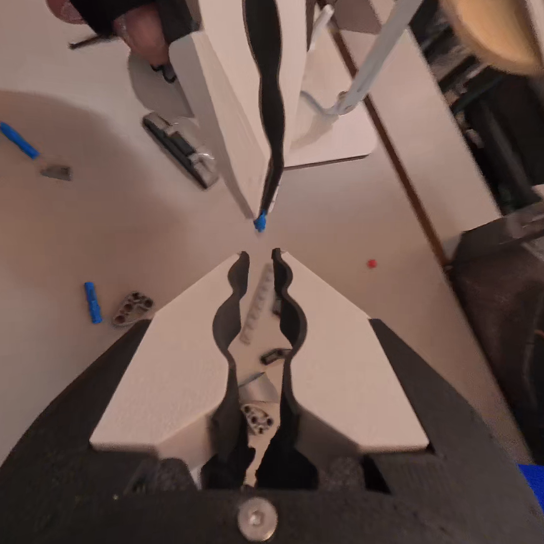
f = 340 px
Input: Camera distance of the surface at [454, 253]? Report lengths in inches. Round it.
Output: ~15 inches.
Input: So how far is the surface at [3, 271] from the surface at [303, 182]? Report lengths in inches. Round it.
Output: ~9 inches.
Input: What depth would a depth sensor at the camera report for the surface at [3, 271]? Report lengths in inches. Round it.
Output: ~7 inches.
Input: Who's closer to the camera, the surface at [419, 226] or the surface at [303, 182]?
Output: The surface at [303, 182].
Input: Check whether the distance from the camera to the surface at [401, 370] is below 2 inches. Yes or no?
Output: No.
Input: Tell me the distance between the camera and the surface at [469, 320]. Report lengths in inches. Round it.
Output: ~15 inches.
